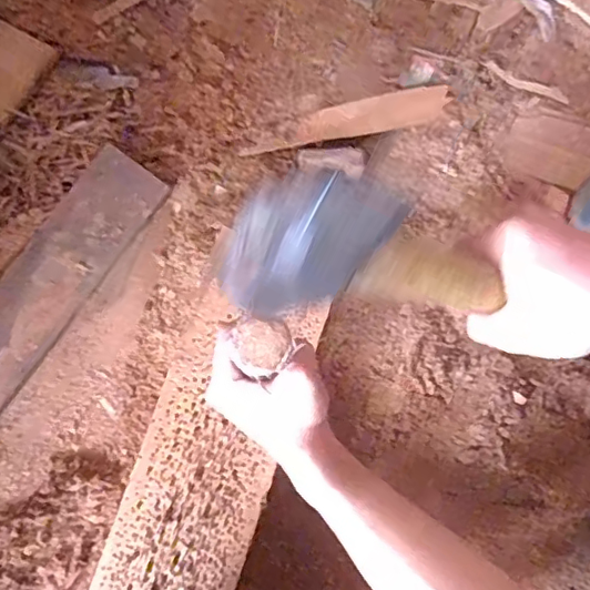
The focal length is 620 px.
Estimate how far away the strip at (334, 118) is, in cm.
70.8
